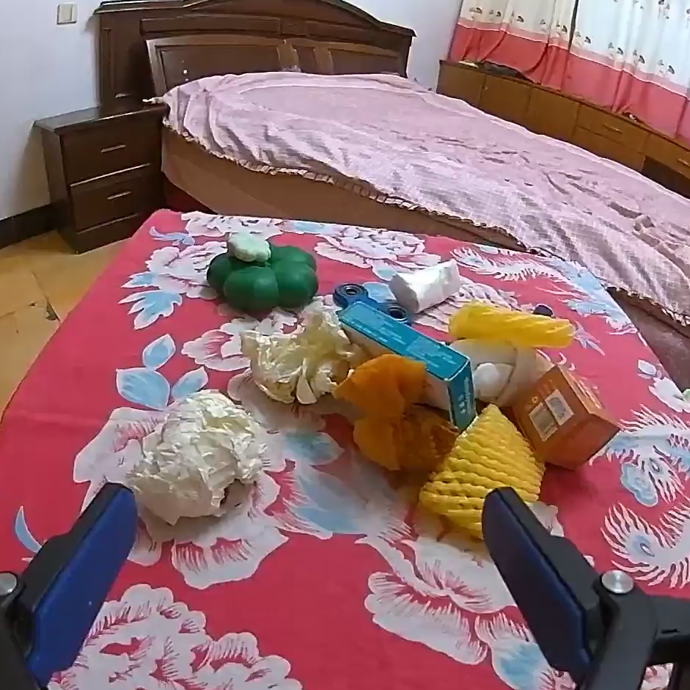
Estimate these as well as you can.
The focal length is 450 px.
Of the long teal box and the green flower-shaped toy, the one nearer the lens is the long teal box.
The distance between the lens and the red phoenix-print cloth is 0.169 m.
A grasp on the green flower-shaped toy requires a jaw opening of about 0.092 m.
